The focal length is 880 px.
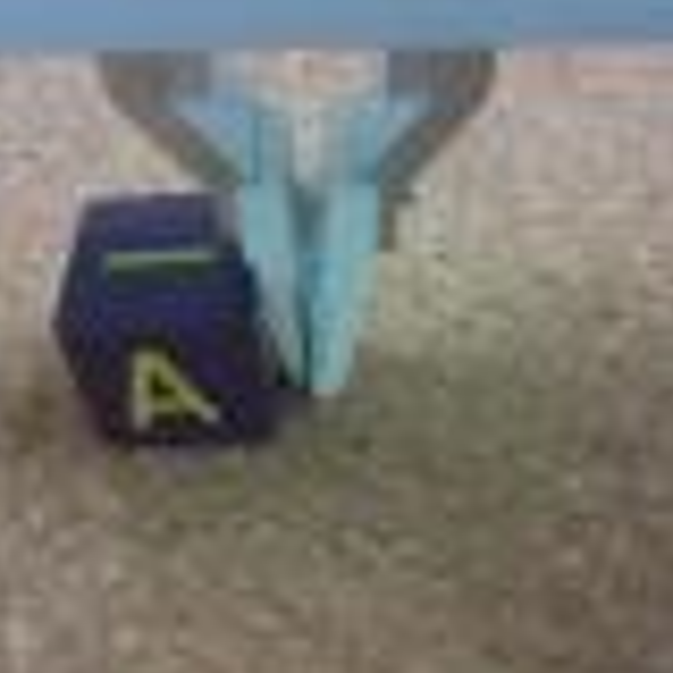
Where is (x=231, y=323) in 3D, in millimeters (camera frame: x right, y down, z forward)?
(-17, -2, 147)

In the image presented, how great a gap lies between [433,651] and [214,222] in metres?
0.083

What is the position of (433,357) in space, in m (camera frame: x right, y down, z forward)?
(0.021, 0.005, 0.193)

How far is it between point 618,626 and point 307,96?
16.7 centimetres

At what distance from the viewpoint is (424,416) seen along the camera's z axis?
182 millimetres

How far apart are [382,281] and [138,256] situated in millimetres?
69

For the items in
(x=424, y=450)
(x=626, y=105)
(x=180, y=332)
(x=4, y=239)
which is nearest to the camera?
(x=180, y=332)

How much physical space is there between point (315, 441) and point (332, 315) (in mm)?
27

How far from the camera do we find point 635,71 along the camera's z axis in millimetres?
268

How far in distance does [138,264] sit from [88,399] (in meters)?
0.027

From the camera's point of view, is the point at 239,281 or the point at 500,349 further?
the point at 500,349

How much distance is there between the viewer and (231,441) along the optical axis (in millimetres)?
174

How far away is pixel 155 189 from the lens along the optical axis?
0.750ft

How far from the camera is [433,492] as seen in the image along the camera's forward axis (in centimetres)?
17.0

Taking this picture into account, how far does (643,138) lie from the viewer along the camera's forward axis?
0.807 ft

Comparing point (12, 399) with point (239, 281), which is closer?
point (239, 281)

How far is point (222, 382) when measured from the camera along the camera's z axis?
0.159 metres

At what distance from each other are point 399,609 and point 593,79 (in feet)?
0.584

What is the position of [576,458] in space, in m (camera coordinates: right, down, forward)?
(0.047, 0.024, 0.176)

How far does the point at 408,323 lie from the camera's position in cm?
19.9

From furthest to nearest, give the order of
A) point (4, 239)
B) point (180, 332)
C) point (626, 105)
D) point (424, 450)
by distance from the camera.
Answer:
point (626, 105) → point (4, 239) → point (424, 450) → point (180, 332)

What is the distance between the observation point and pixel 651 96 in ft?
0.850

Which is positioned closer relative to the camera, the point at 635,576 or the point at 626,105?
the point at 635,576
